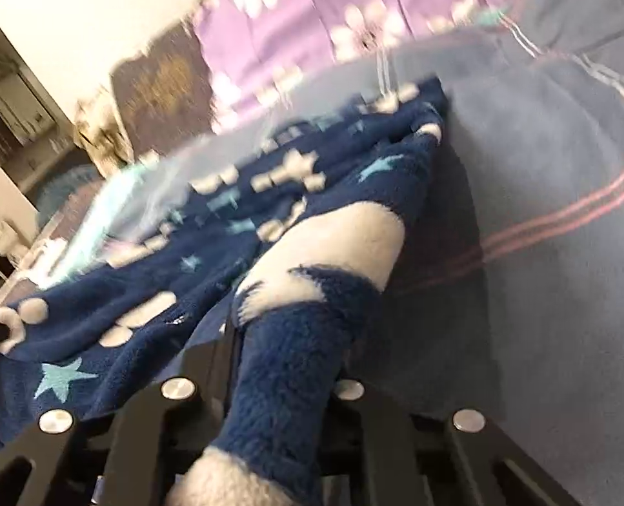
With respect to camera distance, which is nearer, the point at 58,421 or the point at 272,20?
the point at 58,421

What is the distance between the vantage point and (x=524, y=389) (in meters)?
0.190

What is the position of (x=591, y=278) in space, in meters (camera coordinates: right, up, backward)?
(0.178, -0.021, -0.205)

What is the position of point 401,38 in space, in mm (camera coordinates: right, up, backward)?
(272, 599, -993)

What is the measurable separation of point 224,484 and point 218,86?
1.417 metres

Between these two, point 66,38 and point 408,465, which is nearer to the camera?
point 408,465

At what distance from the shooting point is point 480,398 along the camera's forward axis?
0.201 m

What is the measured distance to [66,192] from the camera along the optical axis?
1347 mm

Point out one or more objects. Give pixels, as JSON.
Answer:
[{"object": "garment", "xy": [259, 216]}]

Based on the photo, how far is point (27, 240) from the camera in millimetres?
2838

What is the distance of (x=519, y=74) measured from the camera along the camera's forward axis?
16.15 inches

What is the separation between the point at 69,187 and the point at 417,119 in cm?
144.8

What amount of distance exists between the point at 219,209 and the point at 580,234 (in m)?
0.409

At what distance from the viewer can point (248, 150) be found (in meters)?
0.866

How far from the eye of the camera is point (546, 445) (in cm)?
16.2

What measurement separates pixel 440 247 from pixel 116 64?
5.504 feet

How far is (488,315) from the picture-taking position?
23.6 centimetres

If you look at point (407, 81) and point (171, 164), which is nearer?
point (407, 81)
